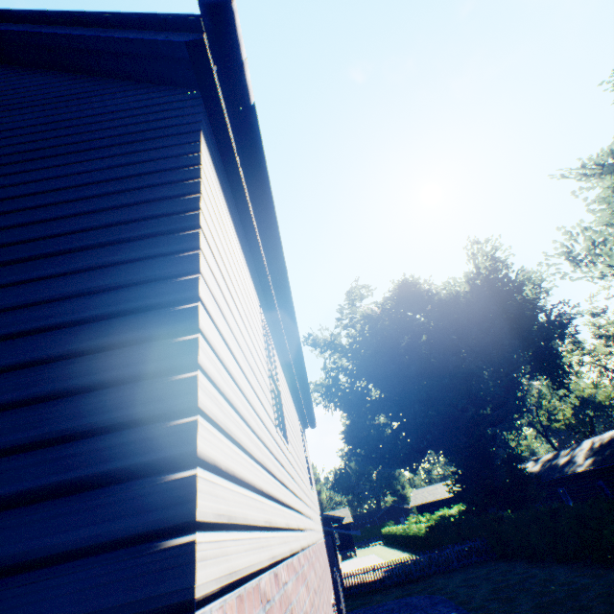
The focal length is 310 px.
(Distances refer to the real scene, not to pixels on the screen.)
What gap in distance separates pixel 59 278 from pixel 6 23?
4056 millimetres

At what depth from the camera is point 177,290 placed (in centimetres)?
140

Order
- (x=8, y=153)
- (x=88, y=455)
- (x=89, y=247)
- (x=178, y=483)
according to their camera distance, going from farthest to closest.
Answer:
1. (x=8, y=153)
2. (x=89, y=247)
3. (x=88, y=455)
4. (x=178, y=483)

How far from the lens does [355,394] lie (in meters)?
37.2

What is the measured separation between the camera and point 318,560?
4762 mm

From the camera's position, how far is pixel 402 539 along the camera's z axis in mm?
42844

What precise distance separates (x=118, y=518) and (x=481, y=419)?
129ft

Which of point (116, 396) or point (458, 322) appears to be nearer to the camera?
point (116, 396)

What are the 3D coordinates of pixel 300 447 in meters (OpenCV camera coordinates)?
(-0.13, 2.93, 6.39)

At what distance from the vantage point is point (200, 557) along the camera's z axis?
84cm

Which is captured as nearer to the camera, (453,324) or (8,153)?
(8,153)

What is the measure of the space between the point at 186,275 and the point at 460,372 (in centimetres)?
3605

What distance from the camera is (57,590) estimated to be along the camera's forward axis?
80 centimetres

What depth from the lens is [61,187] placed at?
6.59ft

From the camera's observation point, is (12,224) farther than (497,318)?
No

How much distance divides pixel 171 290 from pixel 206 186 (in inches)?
39.0

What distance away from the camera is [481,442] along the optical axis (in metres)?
29.9

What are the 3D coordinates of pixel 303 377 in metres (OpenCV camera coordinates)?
(-0.08, 1.75, 7.61)

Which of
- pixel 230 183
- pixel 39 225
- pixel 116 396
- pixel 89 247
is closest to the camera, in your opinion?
pixel 116 396

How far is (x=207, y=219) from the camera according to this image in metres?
1.88

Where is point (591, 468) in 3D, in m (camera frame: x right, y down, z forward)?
(21.24, 12.07, 22.92)

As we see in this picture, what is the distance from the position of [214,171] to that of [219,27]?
102cm

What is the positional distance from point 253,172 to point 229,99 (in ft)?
2.26
